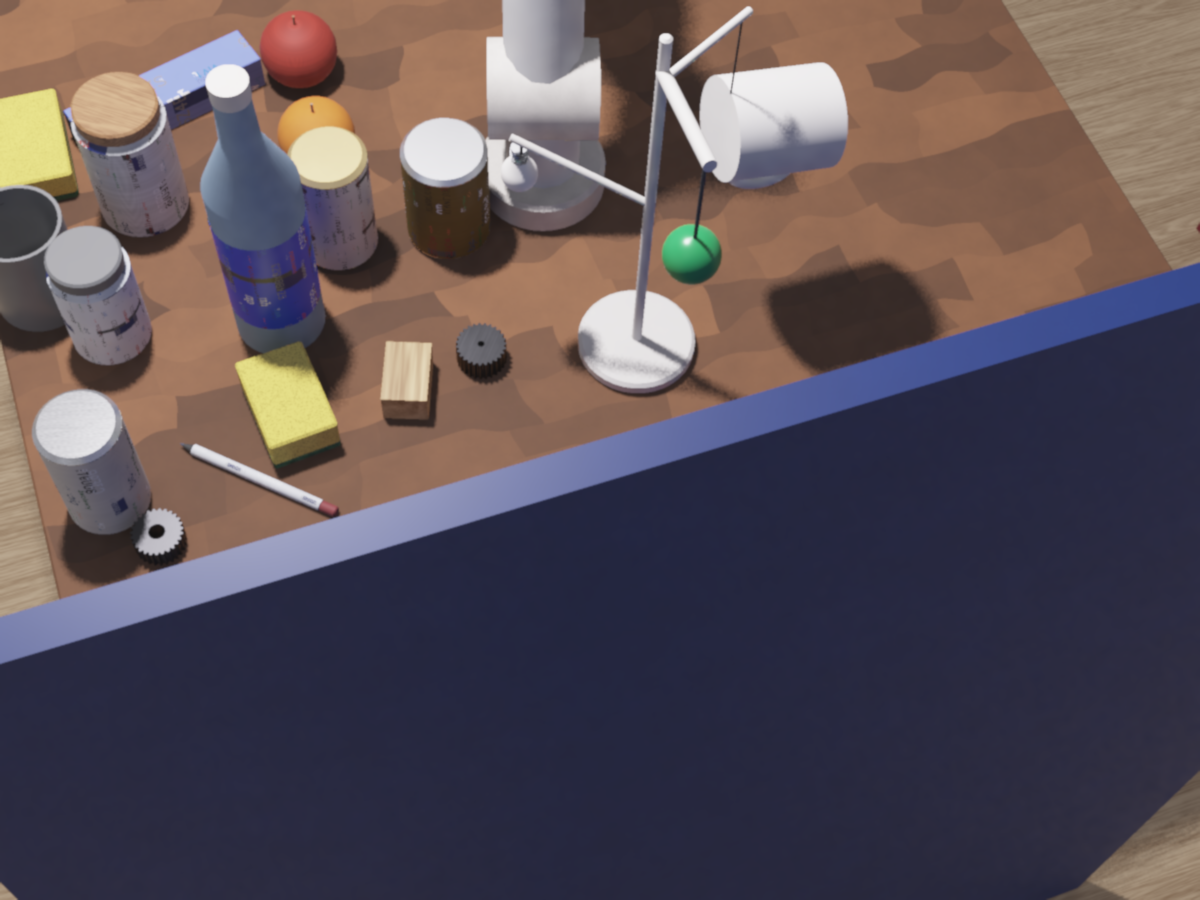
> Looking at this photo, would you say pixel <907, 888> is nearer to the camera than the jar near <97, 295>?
No
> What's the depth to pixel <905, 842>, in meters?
Depth: 1.56 metres.
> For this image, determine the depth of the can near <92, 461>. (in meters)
Around 1.26 metres.
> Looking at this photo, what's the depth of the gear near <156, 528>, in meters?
1.35 metres.
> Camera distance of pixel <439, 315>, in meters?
I'd estimate 1.48 metres.
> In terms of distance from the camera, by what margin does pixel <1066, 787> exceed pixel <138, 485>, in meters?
Close to 0.27 metres.
